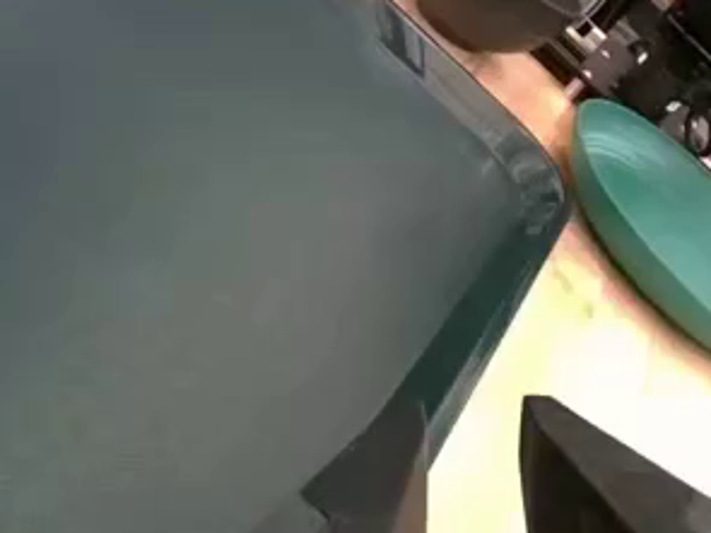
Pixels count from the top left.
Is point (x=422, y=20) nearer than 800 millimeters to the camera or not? Yep.
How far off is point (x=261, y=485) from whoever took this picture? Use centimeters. About 24.4 centimeters.
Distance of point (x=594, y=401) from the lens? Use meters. About 0.387 meters.
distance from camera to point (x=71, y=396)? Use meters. About 0.229 meters.
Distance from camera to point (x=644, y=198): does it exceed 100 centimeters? Nope.
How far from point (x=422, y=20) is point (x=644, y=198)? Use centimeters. About 21.6 centimeters.
